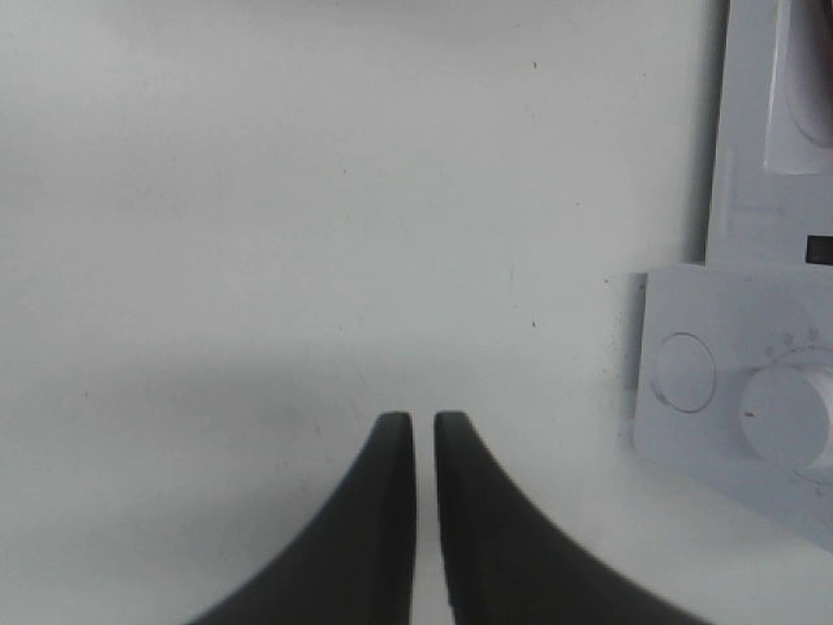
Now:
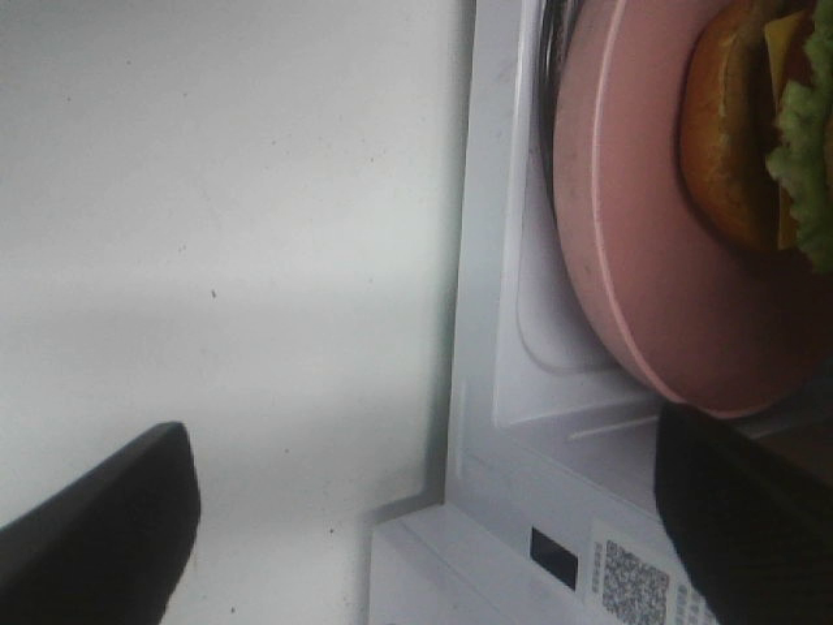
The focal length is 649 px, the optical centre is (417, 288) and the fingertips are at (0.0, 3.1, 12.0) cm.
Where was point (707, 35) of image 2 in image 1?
out of view
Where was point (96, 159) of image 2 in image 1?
out of view
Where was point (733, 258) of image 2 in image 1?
out of view
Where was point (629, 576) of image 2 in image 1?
out of view
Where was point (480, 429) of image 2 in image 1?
[749, 181]
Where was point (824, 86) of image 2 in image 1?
out of view
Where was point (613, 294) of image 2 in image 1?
out of view
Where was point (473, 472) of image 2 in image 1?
[739, 221]
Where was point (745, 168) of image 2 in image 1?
out of view
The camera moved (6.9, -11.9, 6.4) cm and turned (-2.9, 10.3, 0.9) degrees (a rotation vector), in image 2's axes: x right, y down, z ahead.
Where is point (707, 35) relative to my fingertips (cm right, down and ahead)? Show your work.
In image 1: out of view, so can't triangulate
Depth by eye ≈ 24.7 cm
Right of the camera ≈ 10.9 cm
Down from the camera ≈ -9.5 cm
Offset = (right, down, depth) - fingertips = (10.9, -9.5, 24.7) - (0.0, 3.1, 12.0) = (10.9, -12.6, 12.7) cm
Is that point where the fingertips would close? no
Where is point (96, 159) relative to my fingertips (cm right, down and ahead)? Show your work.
In image 1: out of view, so can't triangulate
Depth by eye ≈ 19.0 cm
Right of the camera = (x - centre x) × depth / focal length = (96 - 417) × 19.0 / 649 = -9.4 cm
Down from the camera = (y - centre y) × depth / focal length = (159 - 288) × 19.0 / 649 = -3.8 cm
Offset = (right, down, depth) - fingertips = (-9.4, -3.8, 19.0) - (0.0, 3.1, 12.0) = (-9.4, -6.9, 7.0) cm
Is that point where the fingertips would close? no
